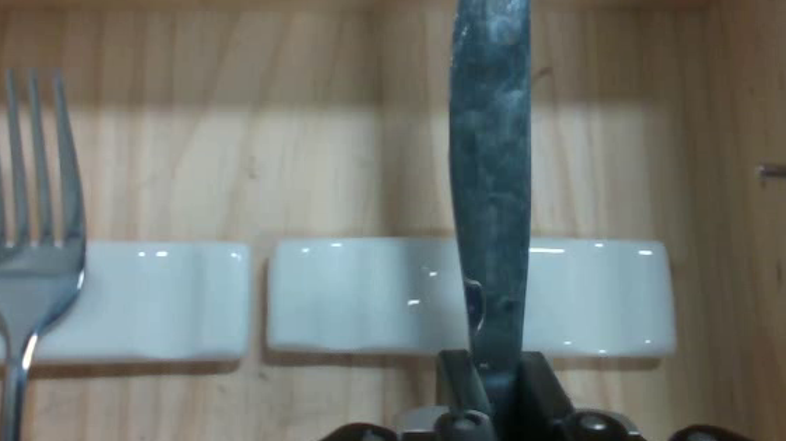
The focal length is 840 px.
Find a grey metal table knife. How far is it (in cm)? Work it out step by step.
Position in the image: (489, 44)
Edges: (451, 175), (530, 175)
Apparent span = 530 - 451 = 79 px
Real span ≈ 1.6 cm
Depth = focal length * real span / apparent span = 840 * 1.6 / 79 = 17.0 cm
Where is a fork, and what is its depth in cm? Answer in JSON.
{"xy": [32, 280], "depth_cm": 23.2}
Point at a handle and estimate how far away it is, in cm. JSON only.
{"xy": [17, 359], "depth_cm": 23.0}
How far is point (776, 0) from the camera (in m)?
0.227
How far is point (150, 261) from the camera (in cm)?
23.7
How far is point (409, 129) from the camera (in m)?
0.260
